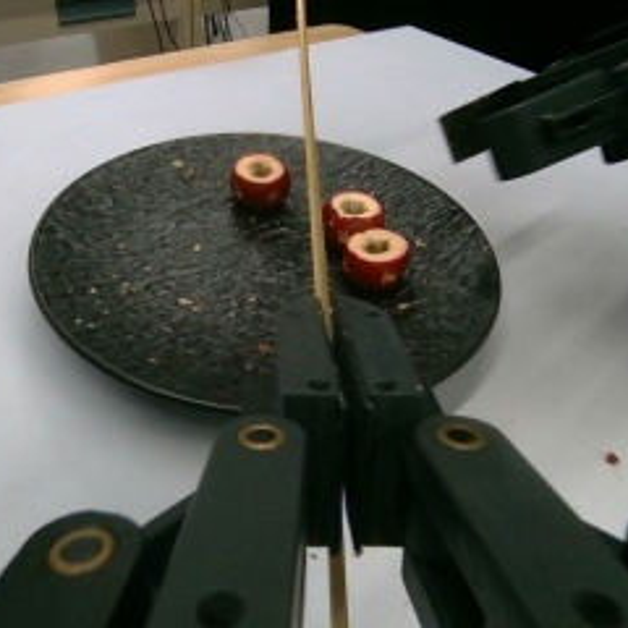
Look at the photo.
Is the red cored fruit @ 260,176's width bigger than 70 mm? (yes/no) no
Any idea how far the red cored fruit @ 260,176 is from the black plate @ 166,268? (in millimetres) 80 mm
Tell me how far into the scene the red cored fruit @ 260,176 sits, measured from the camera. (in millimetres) 299 mm
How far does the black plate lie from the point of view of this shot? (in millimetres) 255 mm
